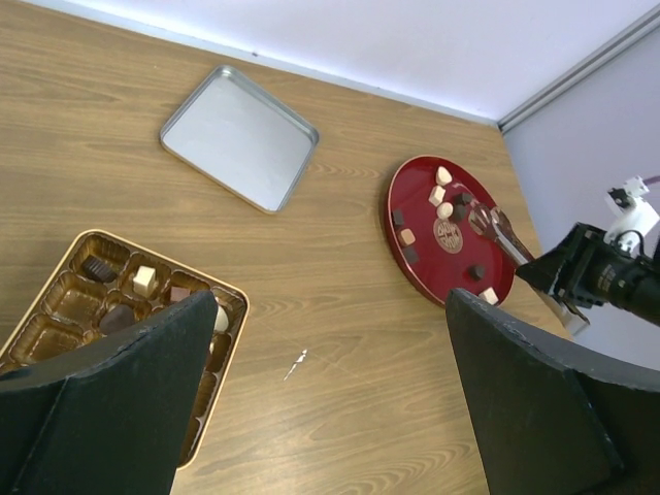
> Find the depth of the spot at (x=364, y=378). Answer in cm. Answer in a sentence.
The distance between the lens and the spot at (x=364, y=378) is 54.3 cm.
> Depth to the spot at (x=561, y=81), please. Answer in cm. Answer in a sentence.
The camera sees the spot at (x=561, y=81) at a depth of 87.9 cm.
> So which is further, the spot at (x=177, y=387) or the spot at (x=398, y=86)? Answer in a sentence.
Of the spot at (x=177, y=387) and the spot at (x=398, y=86), the more remote from the camera is the spot at (x=398, y=86).
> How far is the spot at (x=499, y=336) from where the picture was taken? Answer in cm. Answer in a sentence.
The spot at (x=499, y=336) appears at a camera distance of 10.2 cm.
